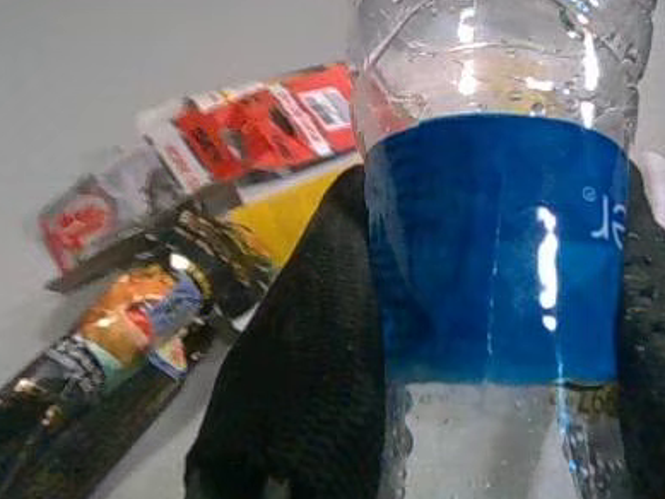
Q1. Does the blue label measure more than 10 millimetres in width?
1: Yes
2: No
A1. 1

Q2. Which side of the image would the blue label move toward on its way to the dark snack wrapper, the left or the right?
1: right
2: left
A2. 2

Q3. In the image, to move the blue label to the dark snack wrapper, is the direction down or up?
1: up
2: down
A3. 2

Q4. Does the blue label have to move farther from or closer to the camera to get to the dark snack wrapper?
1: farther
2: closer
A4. 1

